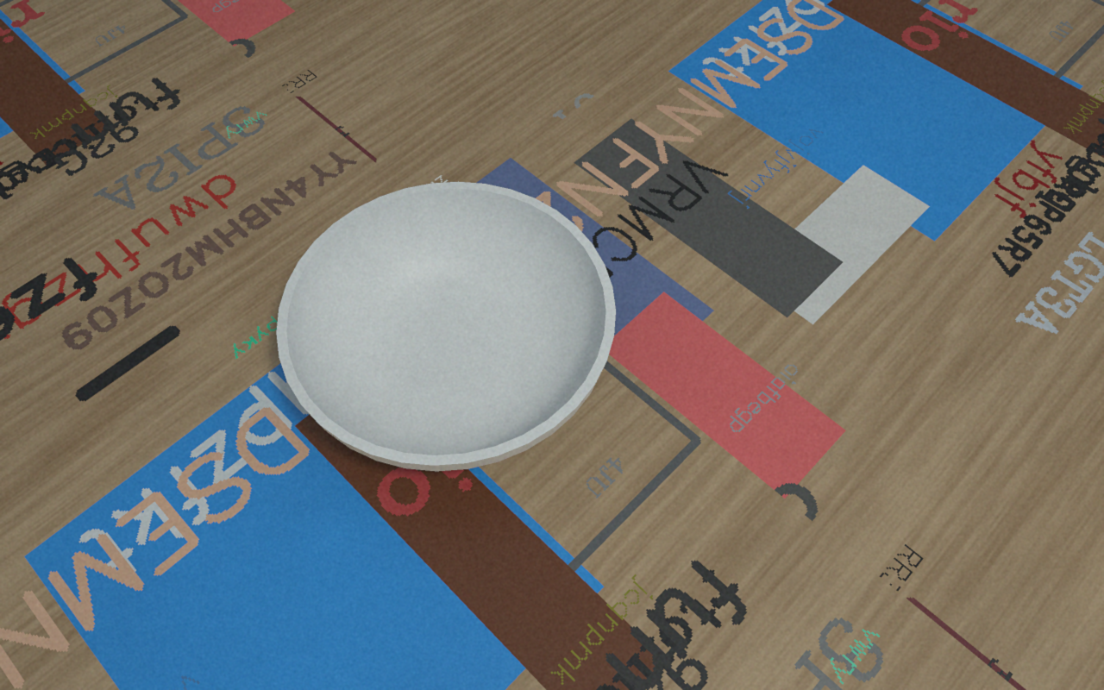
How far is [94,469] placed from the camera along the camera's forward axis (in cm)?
27.2

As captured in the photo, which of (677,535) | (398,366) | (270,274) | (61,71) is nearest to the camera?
(677,535)

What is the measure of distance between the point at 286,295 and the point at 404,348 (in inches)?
1.66

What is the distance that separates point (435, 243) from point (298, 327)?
0.057m

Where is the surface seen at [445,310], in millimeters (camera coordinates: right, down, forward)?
(-36, -12, 298)

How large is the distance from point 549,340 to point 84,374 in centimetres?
15.4

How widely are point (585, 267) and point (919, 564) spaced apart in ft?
0.441

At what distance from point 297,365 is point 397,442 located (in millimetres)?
38

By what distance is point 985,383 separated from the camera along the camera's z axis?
287 mm

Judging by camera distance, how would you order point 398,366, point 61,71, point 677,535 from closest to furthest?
point 677,535
point 398,366
point 61,71

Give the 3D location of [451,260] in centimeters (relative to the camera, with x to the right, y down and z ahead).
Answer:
(-3.5, -2.9, 30.3)

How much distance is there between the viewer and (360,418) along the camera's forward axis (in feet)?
0.880

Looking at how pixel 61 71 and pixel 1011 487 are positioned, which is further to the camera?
pixel 61 71

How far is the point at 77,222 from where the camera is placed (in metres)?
0.323

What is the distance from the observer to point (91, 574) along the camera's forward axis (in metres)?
0.254

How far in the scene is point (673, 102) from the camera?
1.165ft

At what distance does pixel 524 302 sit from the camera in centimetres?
29.8

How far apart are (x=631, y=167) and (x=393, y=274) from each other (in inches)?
4.06

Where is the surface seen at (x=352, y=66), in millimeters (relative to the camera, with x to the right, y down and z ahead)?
(-84, -117, 366)

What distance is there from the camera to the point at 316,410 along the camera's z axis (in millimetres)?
248

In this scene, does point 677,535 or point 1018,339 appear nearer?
point 677,535

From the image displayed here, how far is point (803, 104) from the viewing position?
0.354m

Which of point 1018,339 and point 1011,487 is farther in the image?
point 1018,339
